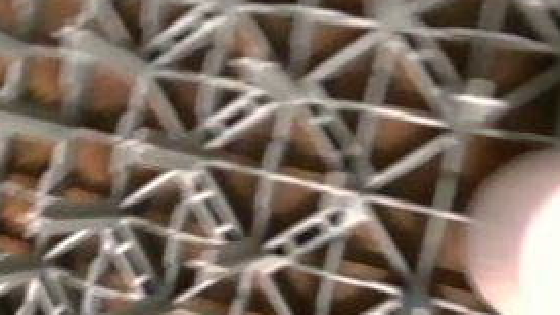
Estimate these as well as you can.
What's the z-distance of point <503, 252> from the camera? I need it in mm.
approx. 231 millimeters
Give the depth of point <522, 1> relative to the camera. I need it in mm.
approx. 300 millimeters
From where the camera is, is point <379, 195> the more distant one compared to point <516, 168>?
yes
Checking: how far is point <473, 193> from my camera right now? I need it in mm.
approx. 304 millimeters
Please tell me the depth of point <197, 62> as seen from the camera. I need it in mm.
approx. 331 millimeters
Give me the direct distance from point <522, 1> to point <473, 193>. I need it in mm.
approx. 80 millimeters
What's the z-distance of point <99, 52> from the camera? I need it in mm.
approx. 275 millimeters
